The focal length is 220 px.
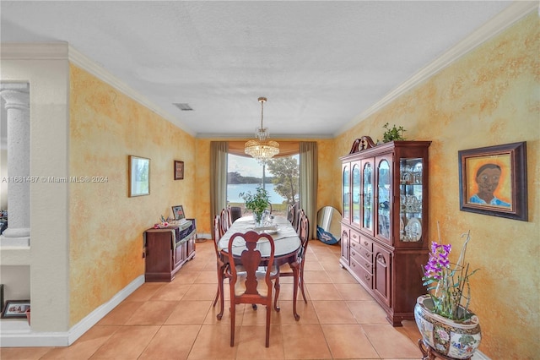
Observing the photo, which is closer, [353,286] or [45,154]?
[45,154]

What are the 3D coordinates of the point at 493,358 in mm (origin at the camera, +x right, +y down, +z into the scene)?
(1719, 1375, 1660)

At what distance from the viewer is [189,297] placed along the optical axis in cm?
281

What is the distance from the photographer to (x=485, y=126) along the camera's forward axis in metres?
1.71

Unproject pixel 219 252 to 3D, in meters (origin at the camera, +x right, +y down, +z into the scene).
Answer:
(-0.56, 0.81, 2.42)

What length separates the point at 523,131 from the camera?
146 centimetres

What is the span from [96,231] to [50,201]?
0.53 metres

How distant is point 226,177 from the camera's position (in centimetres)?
564

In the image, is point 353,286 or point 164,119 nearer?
point 353,286

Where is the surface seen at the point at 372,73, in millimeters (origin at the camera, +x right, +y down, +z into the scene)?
(1163, -1201, 2445)

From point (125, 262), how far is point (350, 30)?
11.7ft

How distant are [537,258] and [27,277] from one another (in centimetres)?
425

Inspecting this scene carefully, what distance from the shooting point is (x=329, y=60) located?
2164 millimetres

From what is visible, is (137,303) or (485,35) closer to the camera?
(485,35)

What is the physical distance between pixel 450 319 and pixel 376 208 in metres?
1.36

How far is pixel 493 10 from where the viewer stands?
1523mm

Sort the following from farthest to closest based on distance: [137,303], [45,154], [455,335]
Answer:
[137,303] > [45,154] > [455,335]

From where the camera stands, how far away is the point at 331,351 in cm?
194

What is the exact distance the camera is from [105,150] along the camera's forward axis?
8.12 ft

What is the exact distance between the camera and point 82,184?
217 centimetres

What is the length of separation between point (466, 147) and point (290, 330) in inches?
93.5

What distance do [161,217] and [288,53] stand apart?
3.18 metres

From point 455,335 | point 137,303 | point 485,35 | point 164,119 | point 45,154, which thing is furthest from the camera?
point 164,119
